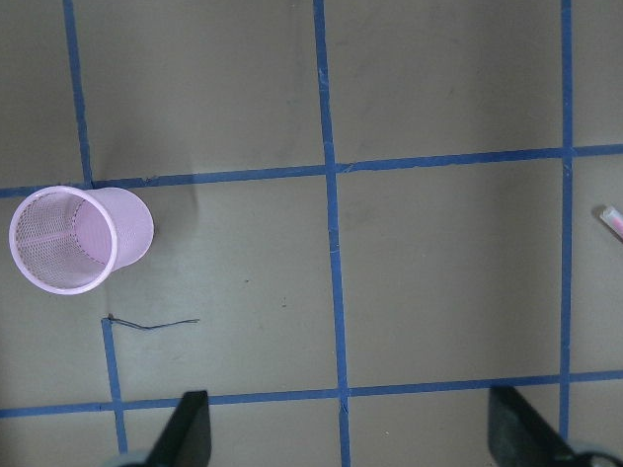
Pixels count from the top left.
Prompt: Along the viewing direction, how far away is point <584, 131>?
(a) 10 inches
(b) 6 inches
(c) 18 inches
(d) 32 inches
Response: c

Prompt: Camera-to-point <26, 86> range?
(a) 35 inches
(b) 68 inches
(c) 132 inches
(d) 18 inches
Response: d

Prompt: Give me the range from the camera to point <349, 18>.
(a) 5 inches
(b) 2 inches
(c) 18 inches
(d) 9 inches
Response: c

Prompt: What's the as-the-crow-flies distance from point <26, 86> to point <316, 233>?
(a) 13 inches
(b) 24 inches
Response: a

